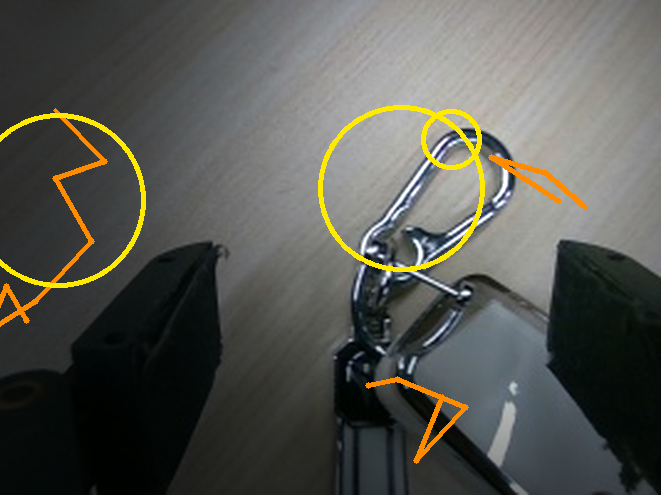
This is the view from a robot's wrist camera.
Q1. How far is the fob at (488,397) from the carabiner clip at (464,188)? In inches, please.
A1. approx. 2.0 in

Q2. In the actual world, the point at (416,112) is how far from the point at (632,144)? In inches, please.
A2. approx. 2.2 in

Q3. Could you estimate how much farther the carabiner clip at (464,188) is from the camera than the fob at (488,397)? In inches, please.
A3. approx. 1.0 in

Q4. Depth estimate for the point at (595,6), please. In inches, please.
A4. approx. 5.5 in

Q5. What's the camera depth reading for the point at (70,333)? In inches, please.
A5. approx. 4.7 in

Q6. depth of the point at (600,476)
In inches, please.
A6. approx. 4.1 in

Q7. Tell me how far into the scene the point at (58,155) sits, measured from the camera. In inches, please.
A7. approx. 4.9 in

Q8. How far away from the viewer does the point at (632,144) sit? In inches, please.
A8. approx. 5.2 in

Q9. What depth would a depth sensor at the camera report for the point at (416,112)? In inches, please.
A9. approx. 5.2 in

